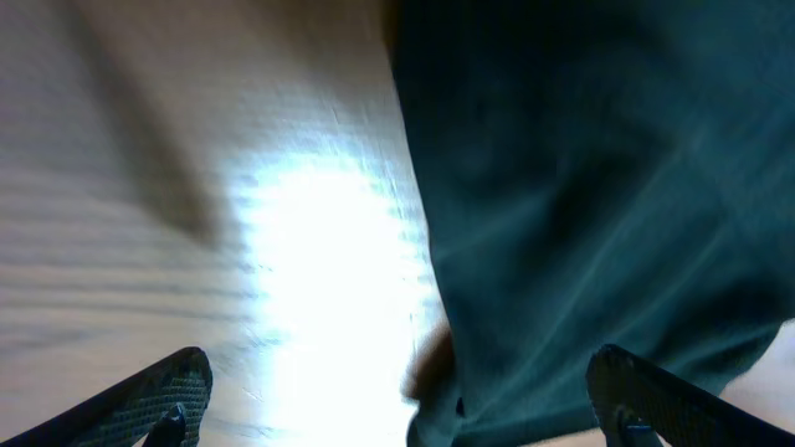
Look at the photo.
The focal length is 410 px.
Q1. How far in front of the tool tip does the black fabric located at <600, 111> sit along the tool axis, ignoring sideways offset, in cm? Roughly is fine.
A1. The black fabric located at <600, 111>: 5 centimetres.

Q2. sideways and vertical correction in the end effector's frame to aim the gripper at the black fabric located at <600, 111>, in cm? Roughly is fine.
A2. Go 6 centimetres right and 5 centimetres up.

